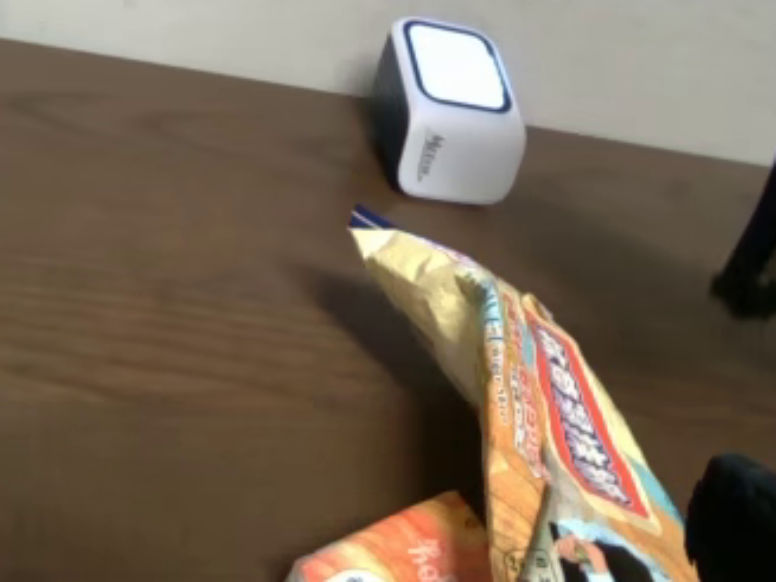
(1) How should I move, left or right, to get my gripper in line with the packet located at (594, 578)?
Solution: right
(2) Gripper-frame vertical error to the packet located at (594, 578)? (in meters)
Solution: down 0.113 m
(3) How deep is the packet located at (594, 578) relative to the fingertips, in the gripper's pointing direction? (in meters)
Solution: 0.079 m
